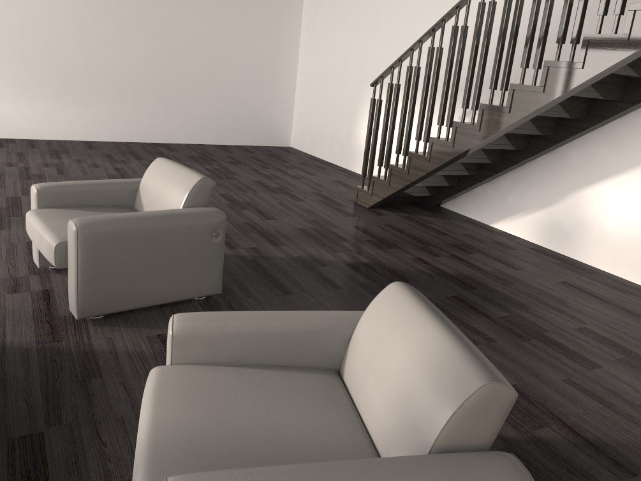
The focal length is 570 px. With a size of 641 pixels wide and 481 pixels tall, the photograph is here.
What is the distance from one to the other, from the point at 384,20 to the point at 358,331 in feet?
20.2

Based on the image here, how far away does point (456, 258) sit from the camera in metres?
4.61

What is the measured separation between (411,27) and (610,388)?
5.09 m

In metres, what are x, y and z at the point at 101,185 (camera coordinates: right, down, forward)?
(-1.37, -0.34, 3.54)

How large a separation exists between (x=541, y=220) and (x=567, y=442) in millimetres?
3197

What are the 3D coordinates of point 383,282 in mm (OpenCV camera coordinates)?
(435, 291, 3906)

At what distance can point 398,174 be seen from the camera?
5.47 m

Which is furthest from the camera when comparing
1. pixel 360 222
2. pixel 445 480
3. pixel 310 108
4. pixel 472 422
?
pixel 310 108

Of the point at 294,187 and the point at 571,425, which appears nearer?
the point at 571,425

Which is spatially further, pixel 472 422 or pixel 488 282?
pixel 488 282

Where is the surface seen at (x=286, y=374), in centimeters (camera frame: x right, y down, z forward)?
(-11, 44, 188)

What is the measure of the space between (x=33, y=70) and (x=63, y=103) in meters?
0.56

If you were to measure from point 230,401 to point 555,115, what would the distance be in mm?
3787

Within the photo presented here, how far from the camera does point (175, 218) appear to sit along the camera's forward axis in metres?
3.04

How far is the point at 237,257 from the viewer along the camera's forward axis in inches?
161

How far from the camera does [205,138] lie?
29.6ft

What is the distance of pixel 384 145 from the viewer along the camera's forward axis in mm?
5688

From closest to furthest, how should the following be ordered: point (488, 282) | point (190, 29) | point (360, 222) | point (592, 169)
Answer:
point (488, 282), point (592, 169), point (360, 222), point (190, 29)

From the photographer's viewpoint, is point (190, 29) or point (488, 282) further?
point (190, 29)

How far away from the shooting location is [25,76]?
7.58 m

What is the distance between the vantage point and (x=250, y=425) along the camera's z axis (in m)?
1.58

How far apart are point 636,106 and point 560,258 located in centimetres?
138

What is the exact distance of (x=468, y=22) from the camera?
587 centimetres
